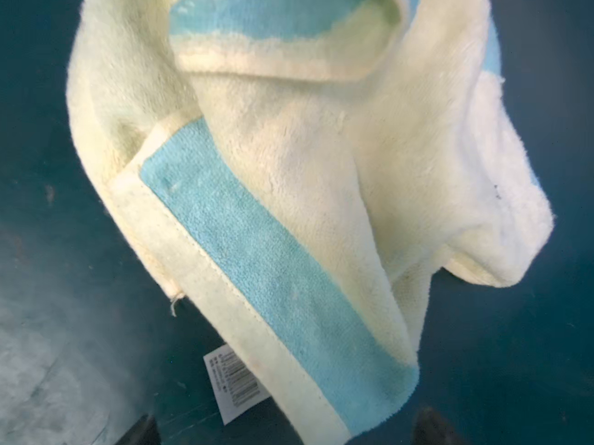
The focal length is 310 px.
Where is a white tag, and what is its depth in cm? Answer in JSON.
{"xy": [239, 391], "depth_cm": 14.0}
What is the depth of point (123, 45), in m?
0.10
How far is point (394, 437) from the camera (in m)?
0.16
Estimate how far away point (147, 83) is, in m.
0.10
